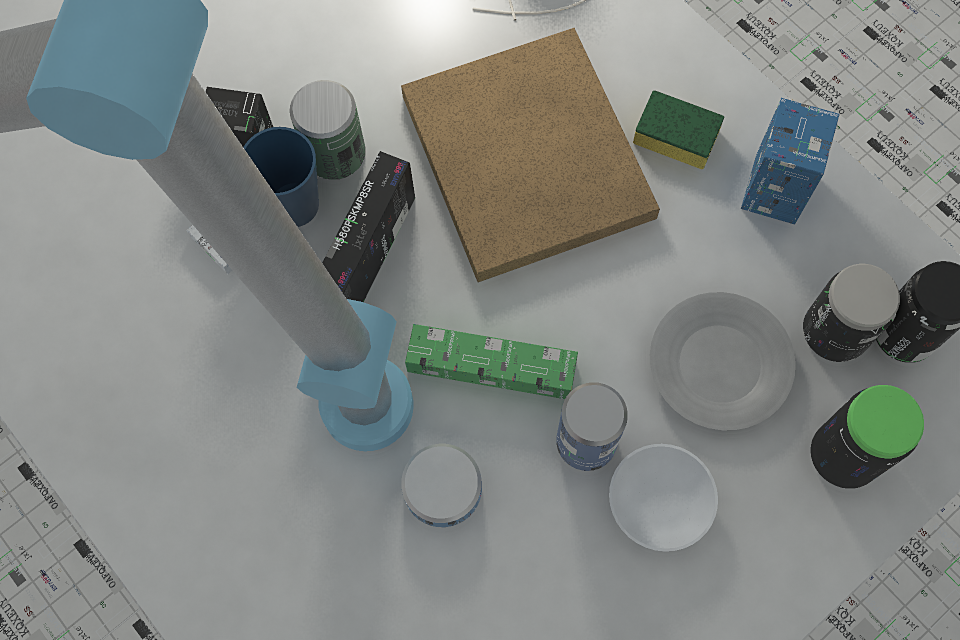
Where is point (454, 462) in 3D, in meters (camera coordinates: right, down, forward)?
(-0.027, 0.151, 1.243)

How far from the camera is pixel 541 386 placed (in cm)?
127.1

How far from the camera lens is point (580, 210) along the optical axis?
1.345 meters

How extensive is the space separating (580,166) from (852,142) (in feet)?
3.425

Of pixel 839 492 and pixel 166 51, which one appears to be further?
pixel 839 492

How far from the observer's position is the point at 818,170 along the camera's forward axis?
1.245 meters

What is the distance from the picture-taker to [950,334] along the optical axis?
1219mm

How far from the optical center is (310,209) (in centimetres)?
134.8

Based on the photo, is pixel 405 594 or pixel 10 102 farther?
pixel 405 594

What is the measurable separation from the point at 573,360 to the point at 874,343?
0.344 meters

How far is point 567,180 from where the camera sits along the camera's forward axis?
4.457 ft

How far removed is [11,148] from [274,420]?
479mm

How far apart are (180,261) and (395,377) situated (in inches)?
11.83

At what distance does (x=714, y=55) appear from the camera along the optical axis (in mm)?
1445

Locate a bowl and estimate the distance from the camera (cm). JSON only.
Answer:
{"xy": [663, 497], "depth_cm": 125.8}

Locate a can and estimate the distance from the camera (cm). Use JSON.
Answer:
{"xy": [441, 485], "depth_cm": 123.5}

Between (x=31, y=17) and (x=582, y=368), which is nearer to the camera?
(x=582, y=368)

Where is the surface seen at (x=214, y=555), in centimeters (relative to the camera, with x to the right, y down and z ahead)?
(-28.2, 25.1, 124.9)

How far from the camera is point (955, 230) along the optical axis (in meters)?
2.150
